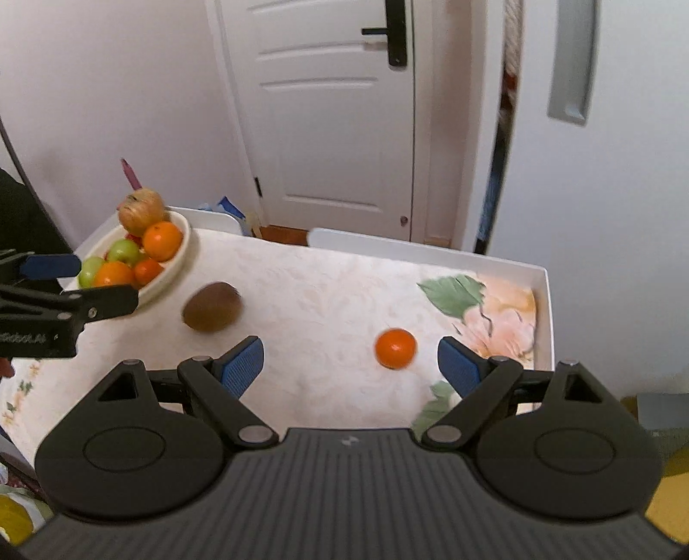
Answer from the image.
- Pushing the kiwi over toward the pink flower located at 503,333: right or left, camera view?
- Right
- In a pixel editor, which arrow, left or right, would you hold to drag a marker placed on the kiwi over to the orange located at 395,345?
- Right
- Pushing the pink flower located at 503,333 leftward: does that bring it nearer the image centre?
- Yes
